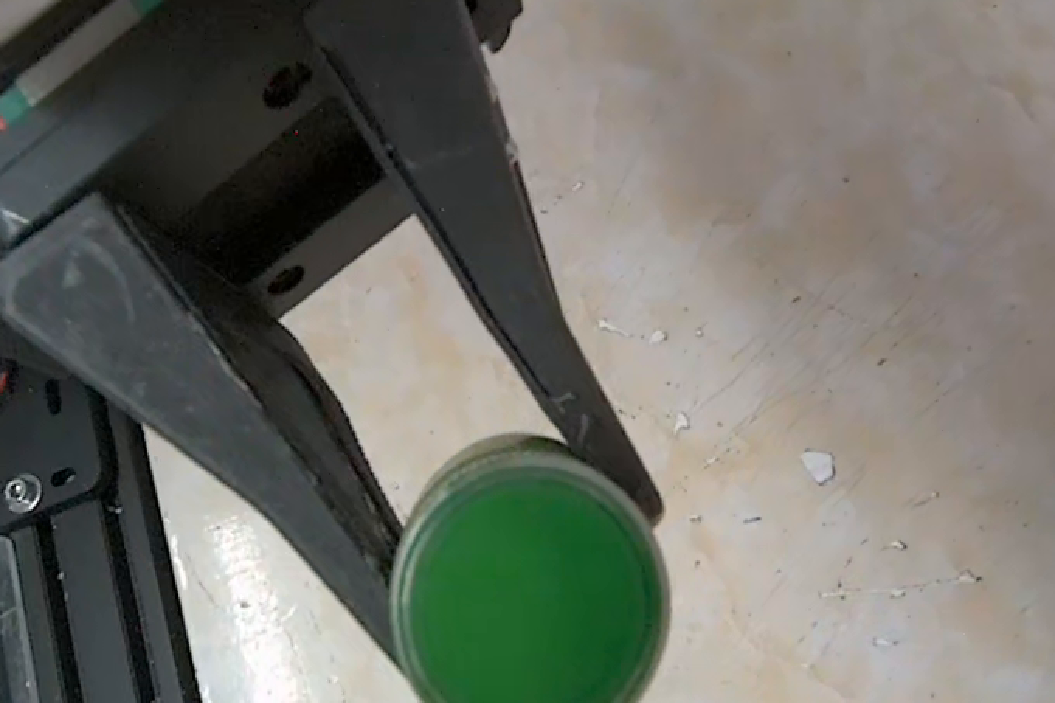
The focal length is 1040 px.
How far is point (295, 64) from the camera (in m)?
0.150
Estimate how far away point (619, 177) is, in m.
0.456
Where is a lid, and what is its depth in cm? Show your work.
Location: (525, 562)
Edges: (393, 599), (666, 599)
Size in pixels = 666 - 393 = 273 px
Real size ≈ 3.2 cm
Depth = focal length * real size / size in pixels = 1040 * 3.2 / 273 = 12.2 cm
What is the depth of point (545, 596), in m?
0.121
